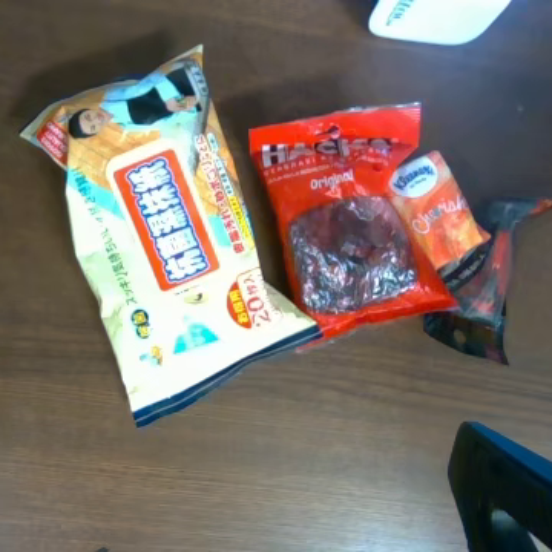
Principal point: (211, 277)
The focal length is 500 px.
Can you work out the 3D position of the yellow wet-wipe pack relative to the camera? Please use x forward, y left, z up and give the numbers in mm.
(329, 8, -26)
